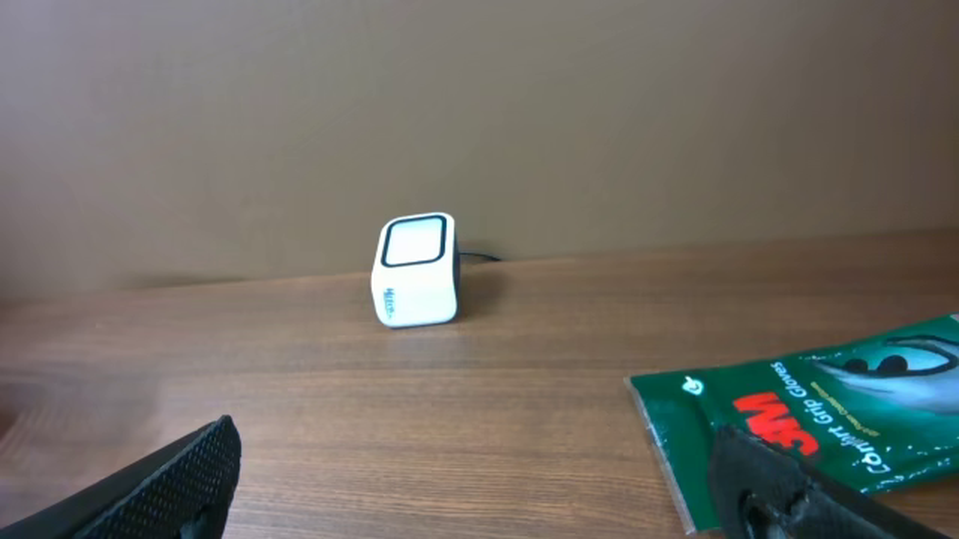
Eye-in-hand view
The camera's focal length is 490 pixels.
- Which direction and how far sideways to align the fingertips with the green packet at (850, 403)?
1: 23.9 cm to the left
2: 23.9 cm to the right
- 2: 23.9 cm to the right
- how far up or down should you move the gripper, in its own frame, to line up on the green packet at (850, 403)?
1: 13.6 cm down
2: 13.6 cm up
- 1: 13.6 cm down
